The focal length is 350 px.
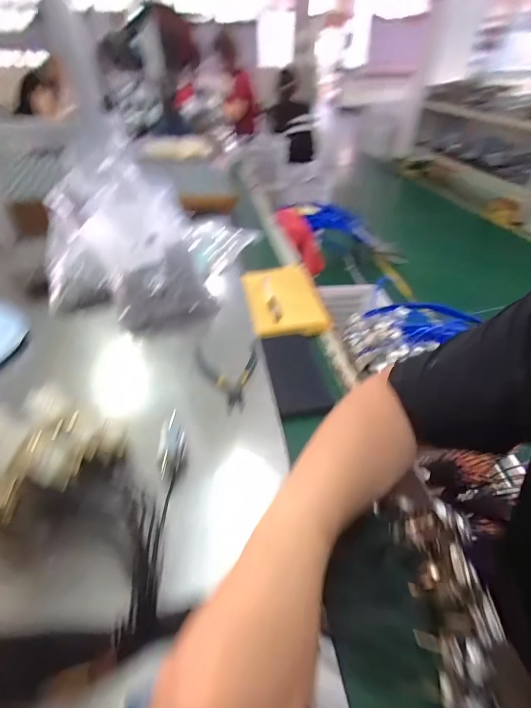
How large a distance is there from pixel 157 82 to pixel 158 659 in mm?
2348

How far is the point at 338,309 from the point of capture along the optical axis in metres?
1.755

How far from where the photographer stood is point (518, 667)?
10.30 inches

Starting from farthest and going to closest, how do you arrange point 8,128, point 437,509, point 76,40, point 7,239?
point 7,239, point 8,128, point 76,40, point 437,509

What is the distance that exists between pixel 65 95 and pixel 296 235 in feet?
5.156

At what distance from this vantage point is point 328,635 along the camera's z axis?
263 mm

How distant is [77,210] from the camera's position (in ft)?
2.115

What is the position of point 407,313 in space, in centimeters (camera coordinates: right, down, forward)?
(47.3, -13.6, 117.9)

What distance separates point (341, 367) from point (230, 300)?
1.415ft

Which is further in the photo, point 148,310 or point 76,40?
point 76,40

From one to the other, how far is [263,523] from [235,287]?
686 mm

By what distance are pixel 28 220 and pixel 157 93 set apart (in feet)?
4.929

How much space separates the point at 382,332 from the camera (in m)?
1.073

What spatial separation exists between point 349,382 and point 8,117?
2.772 ft

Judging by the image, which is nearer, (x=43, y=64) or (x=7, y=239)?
(x=43, y=64)

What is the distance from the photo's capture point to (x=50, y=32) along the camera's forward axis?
611 millimetres

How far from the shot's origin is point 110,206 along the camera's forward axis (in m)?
0.818

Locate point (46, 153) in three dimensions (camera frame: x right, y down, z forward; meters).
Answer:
(-0.466, -0.428, 0.756)

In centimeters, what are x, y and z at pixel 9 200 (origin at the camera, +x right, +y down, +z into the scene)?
(-57.6, -34.6, 79.9)

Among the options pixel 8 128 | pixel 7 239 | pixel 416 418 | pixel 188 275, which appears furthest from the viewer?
pixel 7 239

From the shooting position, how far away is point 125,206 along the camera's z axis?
827 mm

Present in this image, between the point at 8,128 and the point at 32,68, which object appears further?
the point at 8,128

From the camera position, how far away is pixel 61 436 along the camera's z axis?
1.102 feet
